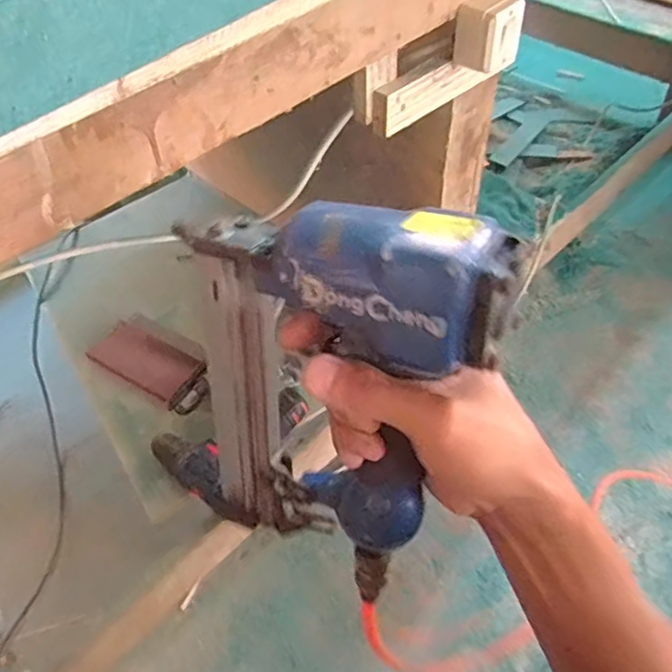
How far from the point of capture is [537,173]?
1.52 meters

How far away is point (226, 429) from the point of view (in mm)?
374

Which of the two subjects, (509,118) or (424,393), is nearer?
(424,393)

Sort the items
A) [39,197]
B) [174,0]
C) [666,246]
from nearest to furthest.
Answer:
1. [174,0]
2. [39,197]
3. [666,246]

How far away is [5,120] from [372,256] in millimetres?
172

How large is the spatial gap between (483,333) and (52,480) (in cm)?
102.5

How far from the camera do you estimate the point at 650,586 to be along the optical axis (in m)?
0.91

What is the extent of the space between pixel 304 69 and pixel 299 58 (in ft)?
0.04

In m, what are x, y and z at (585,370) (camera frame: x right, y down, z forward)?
(0.446, 0.061, 1.130)

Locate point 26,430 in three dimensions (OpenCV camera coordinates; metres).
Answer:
(-0.539, 0.165, 1.092)

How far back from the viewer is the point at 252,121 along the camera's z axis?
48.3 cm

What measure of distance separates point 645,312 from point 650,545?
1.472 ft

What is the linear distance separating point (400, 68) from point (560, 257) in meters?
0.81

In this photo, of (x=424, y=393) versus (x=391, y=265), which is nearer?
(x=391, y=265)

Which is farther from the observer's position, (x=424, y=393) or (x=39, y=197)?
(x=39, y=197)

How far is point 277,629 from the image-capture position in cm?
89.0

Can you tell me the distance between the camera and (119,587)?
90.7cm

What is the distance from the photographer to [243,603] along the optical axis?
0.92 metres

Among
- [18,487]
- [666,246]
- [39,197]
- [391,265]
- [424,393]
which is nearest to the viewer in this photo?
[391,265]

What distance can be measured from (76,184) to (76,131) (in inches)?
1.38

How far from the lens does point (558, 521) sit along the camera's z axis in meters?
0.30

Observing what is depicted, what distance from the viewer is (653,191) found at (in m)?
1.48

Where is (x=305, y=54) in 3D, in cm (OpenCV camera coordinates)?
(-2.4, -21.9, 48.4)
